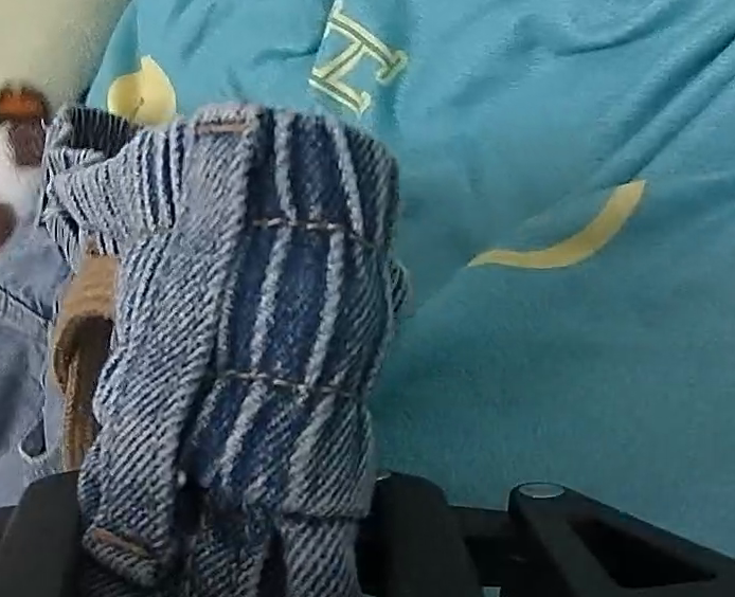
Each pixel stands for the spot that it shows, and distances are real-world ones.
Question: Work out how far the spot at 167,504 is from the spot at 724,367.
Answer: 5.9 inches

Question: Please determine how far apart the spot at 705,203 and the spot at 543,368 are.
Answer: 2.5 inches

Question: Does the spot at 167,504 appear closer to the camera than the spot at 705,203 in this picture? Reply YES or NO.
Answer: YES

